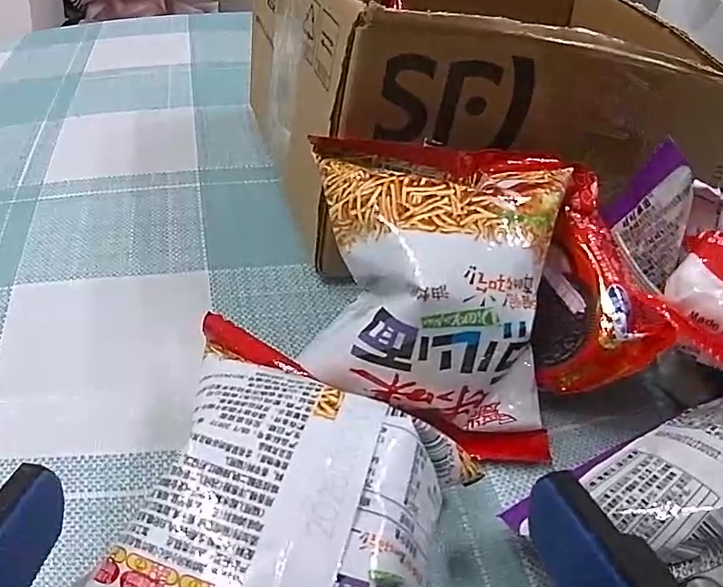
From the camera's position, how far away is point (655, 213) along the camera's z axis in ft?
0.68

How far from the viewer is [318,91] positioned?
22.0cm

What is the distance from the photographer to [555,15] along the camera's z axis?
370 millimetres

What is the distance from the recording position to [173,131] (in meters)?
0.35

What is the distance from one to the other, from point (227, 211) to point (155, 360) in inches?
4.24

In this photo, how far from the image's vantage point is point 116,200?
0.943ft

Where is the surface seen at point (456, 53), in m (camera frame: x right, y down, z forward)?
(0.037, -0.088, 0.192)

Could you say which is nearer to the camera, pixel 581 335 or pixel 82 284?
pixel 581 335

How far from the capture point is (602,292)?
196 millimetres

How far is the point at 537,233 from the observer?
19.6 centimetres

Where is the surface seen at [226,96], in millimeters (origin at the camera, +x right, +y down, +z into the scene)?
(-101, -152, 401)

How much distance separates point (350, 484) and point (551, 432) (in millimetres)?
112

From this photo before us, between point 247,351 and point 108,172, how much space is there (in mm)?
197

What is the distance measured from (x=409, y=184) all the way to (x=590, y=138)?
10.1cm

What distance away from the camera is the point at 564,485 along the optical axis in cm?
10.2

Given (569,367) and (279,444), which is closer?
(279,444)

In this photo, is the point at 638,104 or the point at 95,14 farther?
the point at 95,14

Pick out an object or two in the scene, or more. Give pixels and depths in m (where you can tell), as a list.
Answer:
- open SF cardboard box [501,95]: 0.210 m
- noodle bag [438,294]: 0.182 m
- red bag [601,303]: 0.195 m
- silver bag [691,503]
